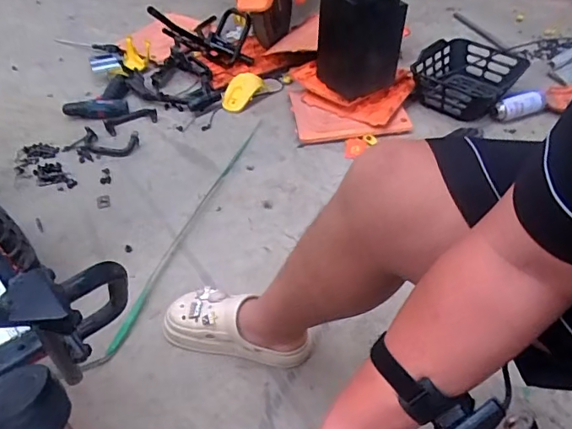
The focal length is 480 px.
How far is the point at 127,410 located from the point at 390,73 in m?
1.10

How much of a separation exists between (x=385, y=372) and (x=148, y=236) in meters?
0.73

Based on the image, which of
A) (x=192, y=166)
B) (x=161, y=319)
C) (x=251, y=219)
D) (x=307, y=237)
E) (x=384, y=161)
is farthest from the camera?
(x=192, y=166)

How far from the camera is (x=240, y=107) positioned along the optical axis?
1.42 metres

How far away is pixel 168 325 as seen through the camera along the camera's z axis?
87.2 cm

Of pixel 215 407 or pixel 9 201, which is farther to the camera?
pixel 9 201

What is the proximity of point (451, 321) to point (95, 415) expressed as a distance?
651mm

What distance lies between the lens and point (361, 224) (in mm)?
485

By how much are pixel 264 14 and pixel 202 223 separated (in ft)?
2.81

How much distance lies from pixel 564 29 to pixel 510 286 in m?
1.89

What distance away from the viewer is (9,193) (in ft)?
3.74

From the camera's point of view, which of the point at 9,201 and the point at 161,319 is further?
the point at 9,201

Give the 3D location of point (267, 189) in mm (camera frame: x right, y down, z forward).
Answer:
(-47, -63, 1187)

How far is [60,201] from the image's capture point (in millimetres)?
1131

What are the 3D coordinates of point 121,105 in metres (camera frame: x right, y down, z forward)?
(-0.477, -0.315, 1.390)

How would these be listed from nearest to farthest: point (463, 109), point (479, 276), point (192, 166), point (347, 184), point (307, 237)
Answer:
1. point (479, 276)
2. point (347, 184)
3. point (307, 237)
4. point (192, 166)
5. point (463, 109)

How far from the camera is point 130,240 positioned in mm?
1052

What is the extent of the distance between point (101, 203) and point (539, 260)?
39.88 inches

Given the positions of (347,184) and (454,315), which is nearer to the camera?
(454,315)

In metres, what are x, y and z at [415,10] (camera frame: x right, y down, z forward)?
(0.535, -0.843, 1.972)

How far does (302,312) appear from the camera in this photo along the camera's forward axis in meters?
0.67

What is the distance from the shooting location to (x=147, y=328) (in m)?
0.90

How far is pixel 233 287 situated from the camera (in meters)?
0.98
